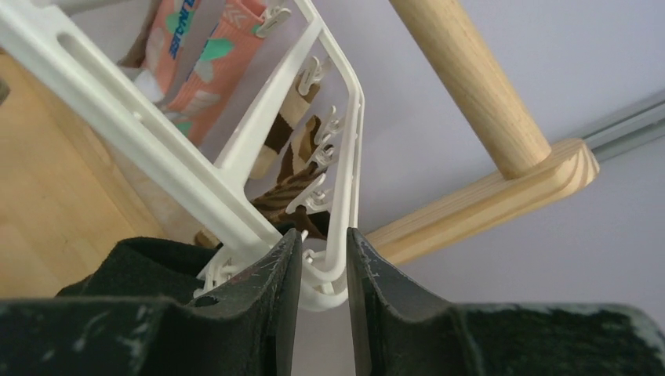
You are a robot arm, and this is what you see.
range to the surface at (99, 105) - 11 centimetres.
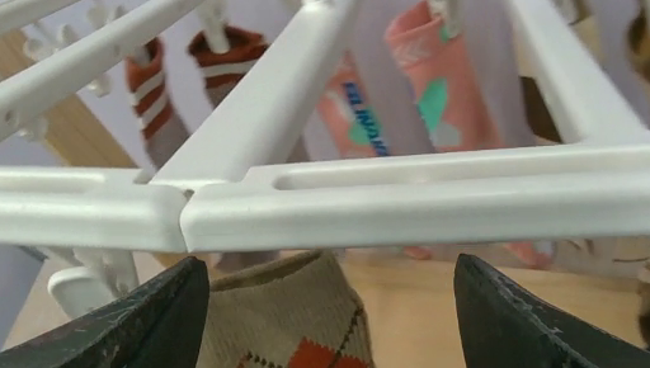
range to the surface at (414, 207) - 12 centimetres.
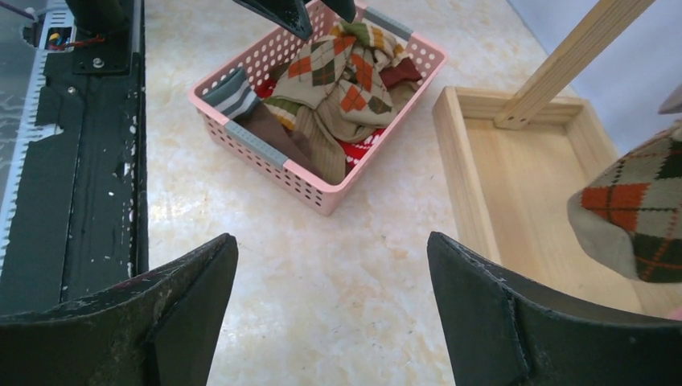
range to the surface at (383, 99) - 47 centimetres.
